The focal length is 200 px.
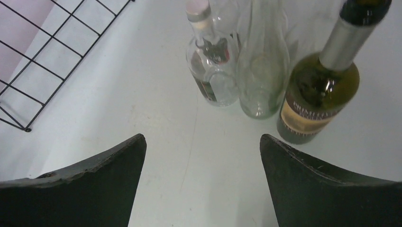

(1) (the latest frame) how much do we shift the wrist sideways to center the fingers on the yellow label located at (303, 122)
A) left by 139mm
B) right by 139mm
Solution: B) right by 139mm
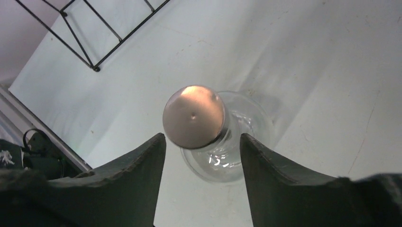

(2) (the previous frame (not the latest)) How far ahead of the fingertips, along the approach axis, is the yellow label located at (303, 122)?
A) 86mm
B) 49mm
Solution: A) 86mm
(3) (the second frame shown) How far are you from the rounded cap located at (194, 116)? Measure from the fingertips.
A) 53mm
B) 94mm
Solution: A) 53mm
